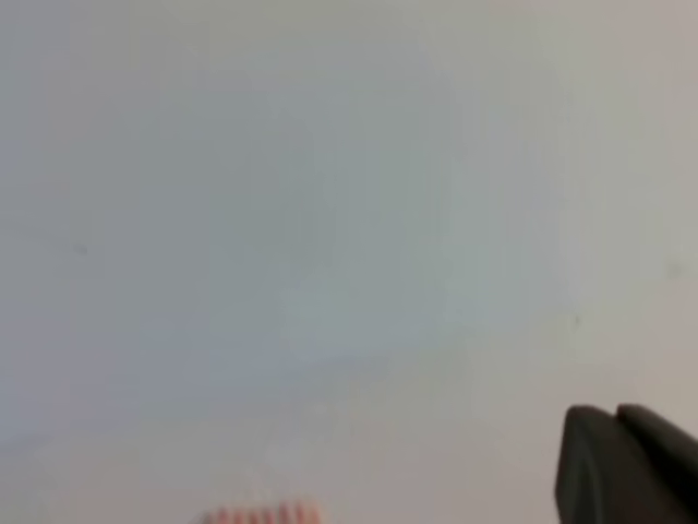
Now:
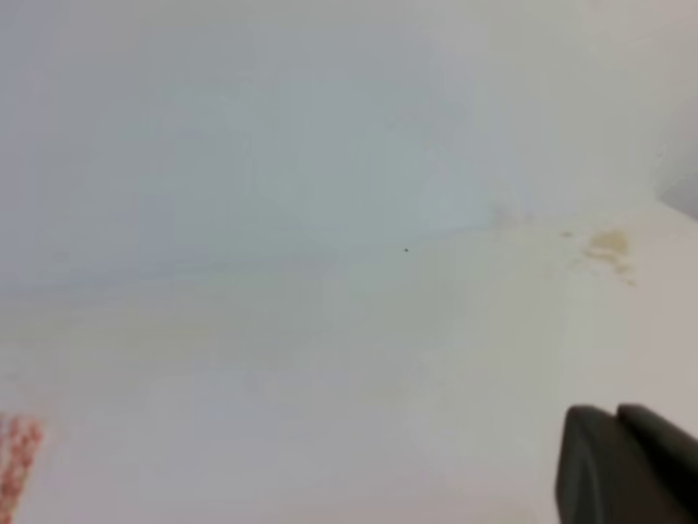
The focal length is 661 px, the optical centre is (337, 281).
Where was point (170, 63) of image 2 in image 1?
[354, 188]
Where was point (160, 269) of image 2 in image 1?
[356, 357]
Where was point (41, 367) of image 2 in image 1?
[274, 472]
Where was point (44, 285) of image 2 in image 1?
[261, 382]
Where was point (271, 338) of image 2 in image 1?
[467, 432]
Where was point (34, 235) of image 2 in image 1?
[249, 341]
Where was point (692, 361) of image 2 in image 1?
out of view
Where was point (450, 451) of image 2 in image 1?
out of view
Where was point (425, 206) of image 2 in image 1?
[607, 265]
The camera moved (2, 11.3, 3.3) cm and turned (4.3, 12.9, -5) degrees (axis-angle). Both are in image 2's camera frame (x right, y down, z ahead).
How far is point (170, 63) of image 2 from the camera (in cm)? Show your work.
In image 1: (354, 188)
Lens distortion: small
With the camera's turn undone = (354, 188) rotated by (-4.3, -12.9, 5) degrees = (210, 232)
Shift in y = 232 - 63 = 169 px
Pixels from centre = 232 - 281 = -49 px
Depth = (focal length * move down - pixels from centre * move ahead) / shift = (661 * 11.3 - (-49) * 3.3) / 169 = (7469.3 - (-161.7)) / 169 = 7631 / 169 = 45.2 cm
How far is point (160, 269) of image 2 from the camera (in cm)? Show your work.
In image 1: (356, 357)
Lens distortion: small
With the camera's turn undone = (356, 357) rotated by (-4.3, -12.9, 5) degrees = (196, 405)
Shift in y = 405 - 269 = 136 px
Pixels from centre = 405 - 281 = 124 px
Depth = (focal length * move down - pixels from centre * move ahead) / shift = (661 * 11.3 - 124 * 3.3) / 136 = (7469.3 - 409.2) / 136 = 7060.1 / 136 = 51.9 cm
